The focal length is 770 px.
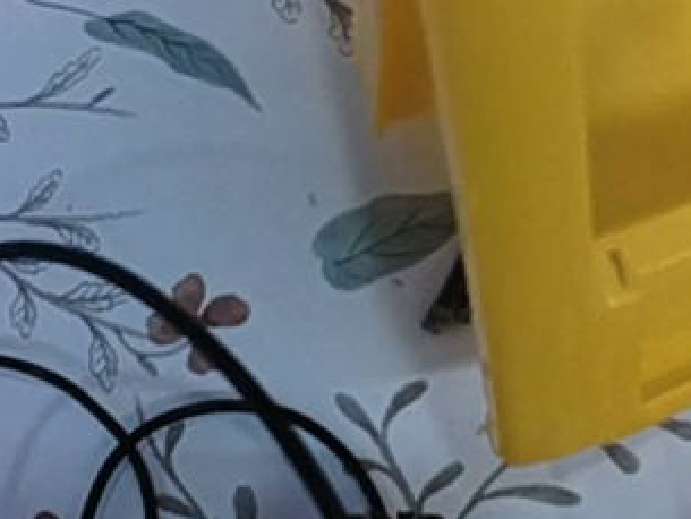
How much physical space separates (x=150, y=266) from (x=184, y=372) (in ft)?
0.057

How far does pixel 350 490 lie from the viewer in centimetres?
11.2

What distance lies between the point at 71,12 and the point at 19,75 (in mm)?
15

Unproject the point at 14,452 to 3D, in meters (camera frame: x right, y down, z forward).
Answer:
(-0.052, 0.032, 0.114)

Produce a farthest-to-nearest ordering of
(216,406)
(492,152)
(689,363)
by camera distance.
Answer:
(216,406), (689,363), (492,152)

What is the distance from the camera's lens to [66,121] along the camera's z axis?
0.124m

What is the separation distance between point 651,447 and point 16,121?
0.117m

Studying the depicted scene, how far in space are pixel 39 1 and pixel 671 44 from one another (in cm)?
11.3

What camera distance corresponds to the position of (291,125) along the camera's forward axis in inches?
4.82

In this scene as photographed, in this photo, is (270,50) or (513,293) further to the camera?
(270,50)

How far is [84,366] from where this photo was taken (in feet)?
0.380

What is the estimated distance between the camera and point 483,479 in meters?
0.111

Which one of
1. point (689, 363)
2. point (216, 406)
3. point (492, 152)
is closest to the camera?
point (492, 152)

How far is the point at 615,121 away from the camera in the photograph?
0.117 m

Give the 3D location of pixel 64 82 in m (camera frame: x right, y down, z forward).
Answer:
(-0.049, -0.029, 0.125)

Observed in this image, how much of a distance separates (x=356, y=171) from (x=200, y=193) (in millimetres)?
25

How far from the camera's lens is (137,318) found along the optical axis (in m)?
0.117

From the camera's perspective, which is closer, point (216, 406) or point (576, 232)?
point (576, 232)

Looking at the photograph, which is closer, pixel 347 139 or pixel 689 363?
pixel 689 363

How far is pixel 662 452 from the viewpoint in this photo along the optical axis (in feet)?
0.364

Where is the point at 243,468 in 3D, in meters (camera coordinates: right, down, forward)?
(-0.015, 0.031, 0.113)

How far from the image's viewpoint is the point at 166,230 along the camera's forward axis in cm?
12.0
